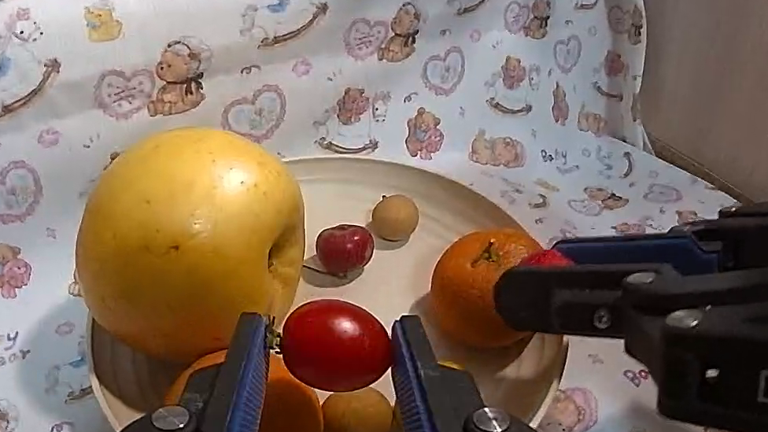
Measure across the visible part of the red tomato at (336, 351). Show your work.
Actual size ≈ 2.2 cm
Opposite edges: (336, 300), (336, 390)
Apparent size = 390 - 300 = 90 px
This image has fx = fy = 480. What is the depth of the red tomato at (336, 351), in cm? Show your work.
Depth = focal length × actual size / apparent size = 480 × 2.2 / 90 = 11.7 cm
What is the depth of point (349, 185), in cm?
26.5
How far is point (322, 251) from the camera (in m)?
0.214
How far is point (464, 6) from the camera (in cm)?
28.0
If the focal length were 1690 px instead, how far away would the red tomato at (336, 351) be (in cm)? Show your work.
Depth = focal length × actual size / apparent size = 1690 × 2.2 / 90 = 41.3 cm
